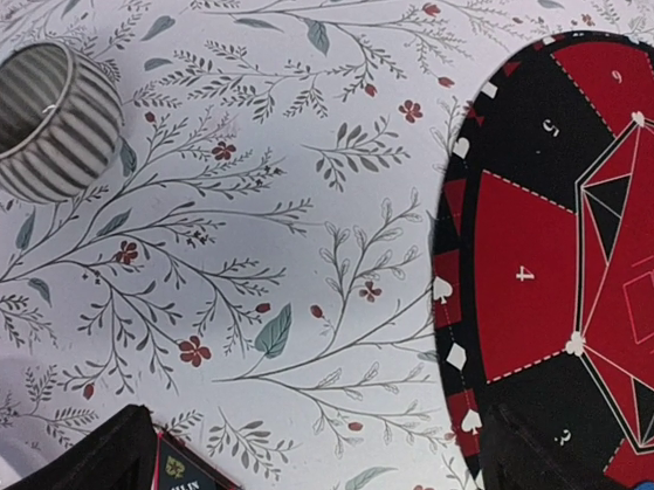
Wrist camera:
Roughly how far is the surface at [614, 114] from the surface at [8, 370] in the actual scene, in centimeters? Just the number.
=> 50.8
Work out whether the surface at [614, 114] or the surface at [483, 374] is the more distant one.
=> surface at [614, 114]
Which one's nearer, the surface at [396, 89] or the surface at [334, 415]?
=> surface at [334, 415]
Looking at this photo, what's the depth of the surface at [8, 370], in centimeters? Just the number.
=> 21.0
